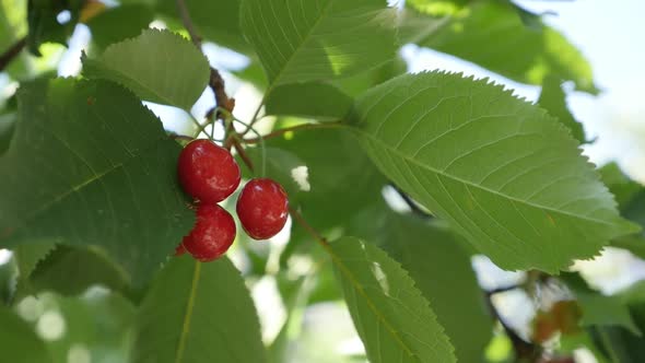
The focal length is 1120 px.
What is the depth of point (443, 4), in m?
0.50
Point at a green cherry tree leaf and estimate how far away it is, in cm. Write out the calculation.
Pixel: (154, 68)
Edge pixels: (83, 57), (208, 75)
Size in pixels = sqrt((208 - 83)^2 + (75 - 57)^2) = 126 px
Actual size: about 3.9 cm
Depth = focal length * actual size / size in pixels = 1120 * 3.9 / 126 = 34.7 cm
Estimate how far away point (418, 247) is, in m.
0.49
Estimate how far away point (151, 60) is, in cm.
34.4
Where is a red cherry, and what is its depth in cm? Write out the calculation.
Pixel: (208, 172)
Edge pixels: (184, 148), (230, 194)
Size in pixels = sqrt((230 - 184)^2 + (194 - 148)^2) = 65 px
Actual size: about 1.9 cm
Depth = focal length * actual size / size in pixels = 1120 * 1.9 / 65 = 32.7 cm
